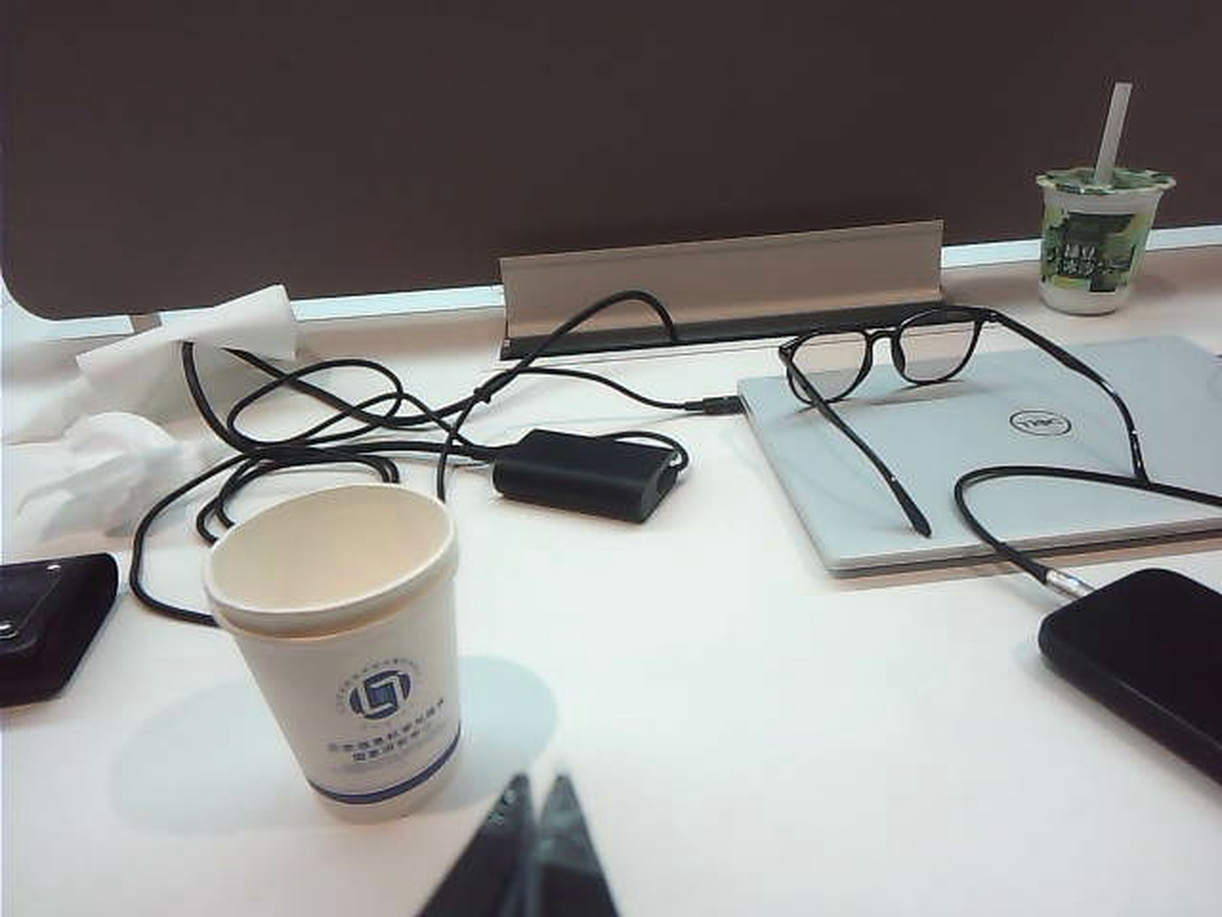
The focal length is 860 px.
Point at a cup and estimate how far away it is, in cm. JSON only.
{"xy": [346, 640], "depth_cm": 24.8}
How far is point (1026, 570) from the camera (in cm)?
37.4
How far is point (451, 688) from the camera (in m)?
0.291
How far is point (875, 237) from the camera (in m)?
0.726
